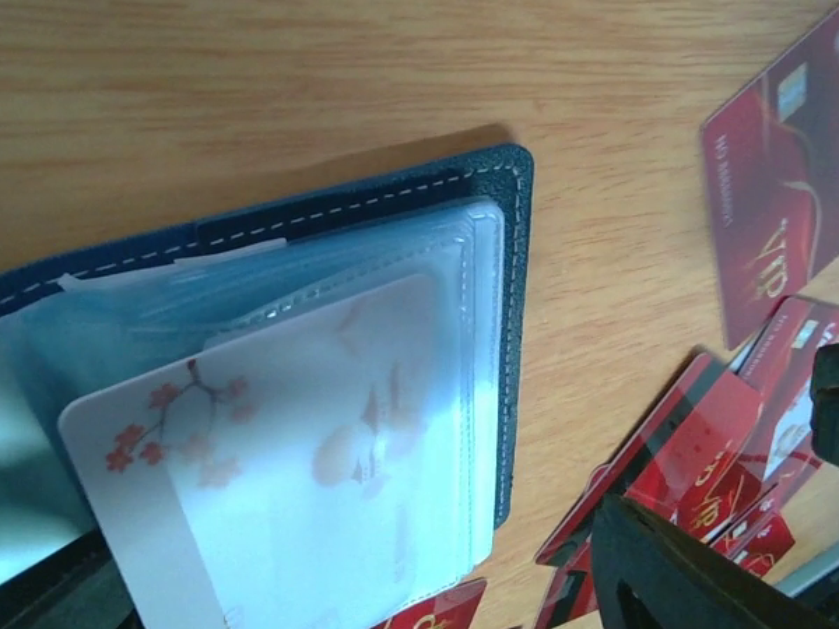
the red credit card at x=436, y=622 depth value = 16.6 cm.
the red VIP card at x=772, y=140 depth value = 13.0 cm.
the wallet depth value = 8.2 cm.
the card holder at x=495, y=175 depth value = 9.5 cm.
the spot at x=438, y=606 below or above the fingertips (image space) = Below.
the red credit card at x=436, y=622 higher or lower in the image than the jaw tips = Lower.
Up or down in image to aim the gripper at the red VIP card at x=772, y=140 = Up.
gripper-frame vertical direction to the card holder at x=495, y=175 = Up.
